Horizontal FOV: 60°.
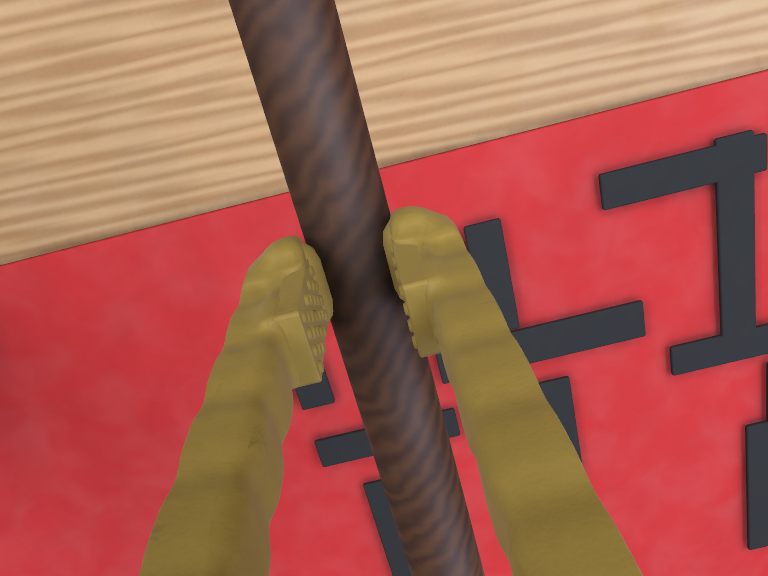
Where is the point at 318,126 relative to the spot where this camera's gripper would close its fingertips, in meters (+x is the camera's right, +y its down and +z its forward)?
(-0.008, -0.033, -0.018)

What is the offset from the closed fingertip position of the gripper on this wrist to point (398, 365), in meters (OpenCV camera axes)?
(0.011, 0.026, 0.008)

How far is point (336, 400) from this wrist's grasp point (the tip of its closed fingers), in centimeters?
42.8

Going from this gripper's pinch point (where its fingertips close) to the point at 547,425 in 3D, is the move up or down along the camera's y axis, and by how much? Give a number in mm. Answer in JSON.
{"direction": "down", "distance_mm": 23}

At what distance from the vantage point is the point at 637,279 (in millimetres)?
555

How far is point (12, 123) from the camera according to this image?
483mm

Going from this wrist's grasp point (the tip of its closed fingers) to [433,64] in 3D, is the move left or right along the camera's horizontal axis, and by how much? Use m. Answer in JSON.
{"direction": "right", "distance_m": 0.043}

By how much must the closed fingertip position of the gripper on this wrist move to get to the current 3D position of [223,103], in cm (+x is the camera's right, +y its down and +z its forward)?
(-11.1, -13.1, 31.2)

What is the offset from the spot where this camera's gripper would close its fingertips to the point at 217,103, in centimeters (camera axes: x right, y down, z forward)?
(-11.5, -13.1, 31.2)

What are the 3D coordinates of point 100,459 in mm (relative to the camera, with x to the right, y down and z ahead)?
(-256, 155, 598)

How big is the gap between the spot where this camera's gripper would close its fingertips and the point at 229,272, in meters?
0.377

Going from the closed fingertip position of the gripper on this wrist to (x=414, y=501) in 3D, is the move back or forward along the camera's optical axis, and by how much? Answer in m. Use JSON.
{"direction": "forward", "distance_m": 0.025}

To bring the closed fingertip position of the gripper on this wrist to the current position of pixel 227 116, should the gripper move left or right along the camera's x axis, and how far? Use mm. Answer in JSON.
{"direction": "left", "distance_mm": 109}

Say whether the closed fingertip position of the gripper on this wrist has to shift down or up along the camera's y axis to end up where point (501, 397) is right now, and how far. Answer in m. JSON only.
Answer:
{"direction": "down", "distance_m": 0.021}

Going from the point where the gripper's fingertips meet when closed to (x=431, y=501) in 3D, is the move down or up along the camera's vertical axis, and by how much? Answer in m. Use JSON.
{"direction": "down", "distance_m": 0.068}

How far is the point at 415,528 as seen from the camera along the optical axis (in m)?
0.203

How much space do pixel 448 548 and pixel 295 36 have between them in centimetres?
15.4

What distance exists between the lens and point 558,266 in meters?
0.546
